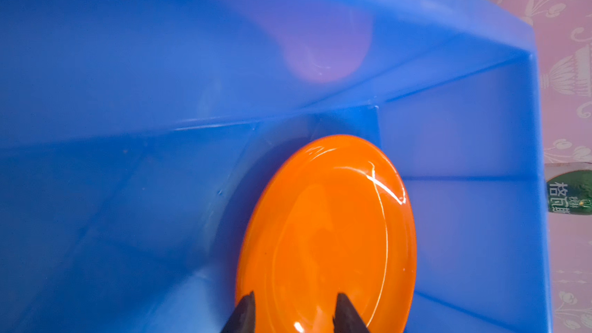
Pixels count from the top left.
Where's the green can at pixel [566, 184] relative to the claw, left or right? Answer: right
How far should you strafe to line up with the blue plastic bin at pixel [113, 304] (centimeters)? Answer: left 7.0 cm
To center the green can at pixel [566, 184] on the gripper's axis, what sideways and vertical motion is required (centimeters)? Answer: right 35.4 cm; down 6.1 cm
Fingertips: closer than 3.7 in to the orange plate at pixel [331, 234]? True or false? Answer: true
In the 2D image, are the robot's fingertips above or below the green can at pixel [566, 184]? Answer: below
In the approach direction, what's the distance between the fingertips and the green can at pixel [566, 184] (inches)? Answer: around 7.8 in
